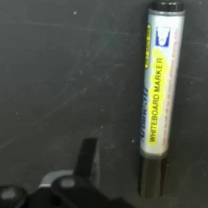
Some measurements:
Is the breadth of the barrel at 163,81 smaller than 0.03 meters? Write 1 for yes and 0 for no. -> 1
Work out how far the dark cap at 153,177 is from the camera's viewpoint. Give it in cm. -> 22.3 centimeters
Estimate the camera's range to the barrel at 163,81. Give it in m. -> 0.186 meters
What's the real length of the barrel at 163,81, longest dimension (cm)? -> 9.5 centimeters
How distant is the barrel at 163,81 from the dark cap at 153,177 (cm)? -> 7.1 centimeters
